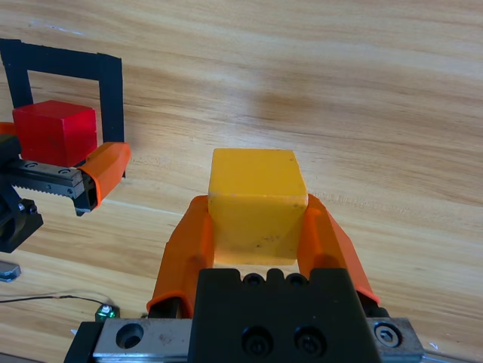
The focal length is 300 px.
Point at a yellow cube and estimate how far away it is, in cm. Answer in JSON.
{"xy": [257, 194], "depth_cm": 12.3}
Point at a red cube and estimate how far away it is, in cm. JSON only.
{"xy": [56, 130], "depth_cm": 21.4}
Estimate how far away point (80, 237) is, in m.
0.313
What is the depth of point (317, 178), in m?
0.247
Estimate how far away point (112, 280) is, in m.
0.334
